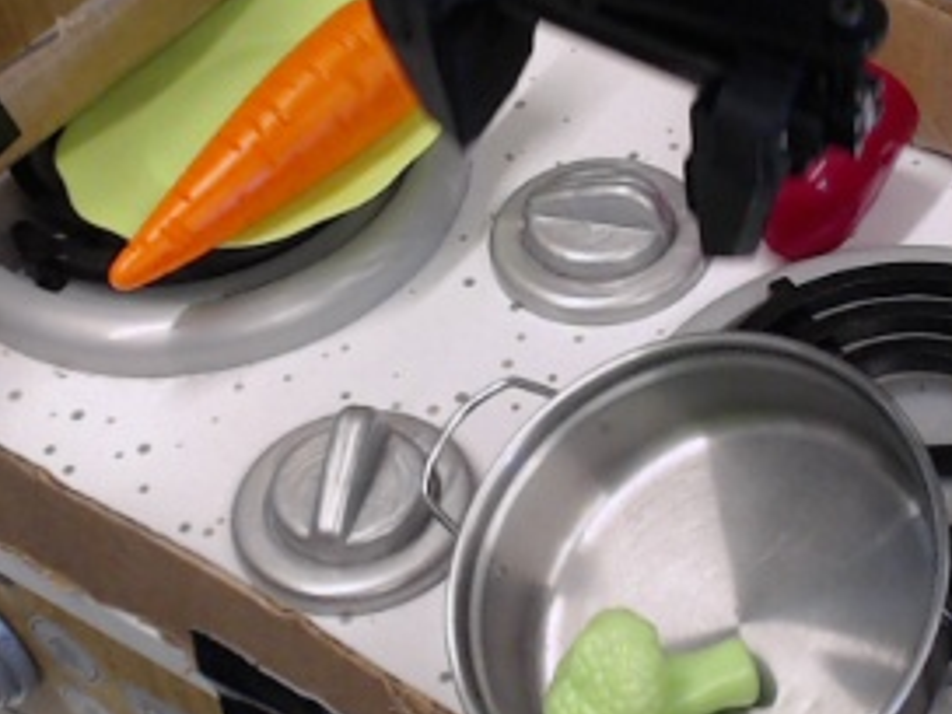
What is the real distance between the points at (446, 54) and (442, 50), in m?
0.002
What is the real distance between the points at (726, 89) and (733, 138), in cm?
0.8
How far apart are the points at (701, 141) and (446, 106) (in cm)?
6.2
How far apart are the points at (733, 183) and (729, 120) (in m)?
0.018
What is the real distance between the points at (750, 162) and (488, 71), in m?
0.070
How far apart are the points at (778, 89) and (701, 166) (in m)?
0.023
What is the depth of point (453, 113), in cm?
38.3
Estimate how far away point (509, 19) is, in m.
0.386
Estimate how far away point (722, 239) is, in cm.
36.7
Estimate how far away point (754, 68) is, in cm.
33.2
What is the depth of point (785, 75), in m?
0.329
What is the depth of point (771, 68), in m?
0.330
